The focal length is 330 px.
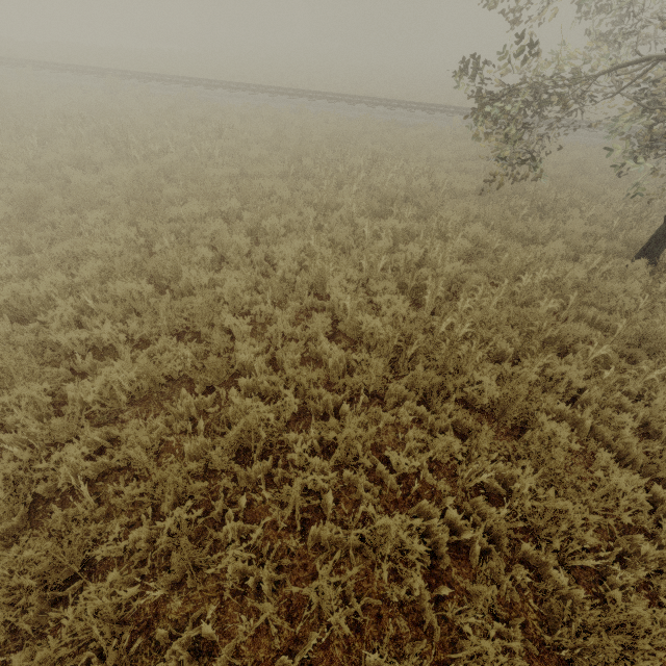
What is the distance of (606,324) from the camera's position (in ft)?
21.1

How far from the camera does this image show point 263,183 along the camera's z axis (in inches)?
351

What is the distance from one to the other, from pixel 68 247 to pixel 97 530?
5.51m

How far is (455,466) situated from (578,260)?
702 cm

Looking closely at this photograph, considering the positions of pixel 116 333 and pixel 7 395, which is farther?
pixel 116 333

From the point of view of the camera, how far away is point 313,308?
20.4 ft

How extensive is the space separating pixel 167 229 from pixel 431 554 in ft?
24.5

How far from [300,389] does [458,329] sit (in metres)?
2.73

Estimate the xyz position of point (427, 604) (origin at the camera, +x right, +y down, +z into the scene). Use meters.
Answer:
(0.84, 2.40, 2.95)

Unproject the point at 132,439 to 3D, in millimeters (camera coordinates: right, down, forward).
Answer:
(-2202, 1172, 3660)

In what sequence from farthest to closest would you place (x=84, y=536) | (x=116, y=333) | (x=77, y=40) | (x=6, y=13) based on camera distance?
(x=6, y=13)
(x=77, y=40)
(x=116, y=333)
(x=84, y=536)

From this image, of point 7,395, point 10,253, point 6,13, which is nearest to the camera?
point 7,395

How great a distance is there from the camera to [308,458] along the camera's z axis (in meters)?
3.82

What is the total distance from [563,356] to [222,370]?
567 centimetres

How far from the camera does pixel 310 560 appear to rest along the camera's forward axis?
3.33 meters

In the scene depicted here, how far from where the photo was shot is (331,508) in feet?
12.1

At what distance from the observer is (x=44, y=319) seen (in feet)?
16.2

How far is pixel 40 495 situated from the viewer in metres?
3.56

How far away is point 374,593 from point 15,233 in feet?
28.2

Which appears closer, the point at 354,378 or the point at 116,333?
the point at 354,378

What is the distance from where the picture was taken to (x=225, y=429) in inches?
157

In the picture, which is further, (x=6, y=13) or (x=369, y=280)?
(x=6, y=13)
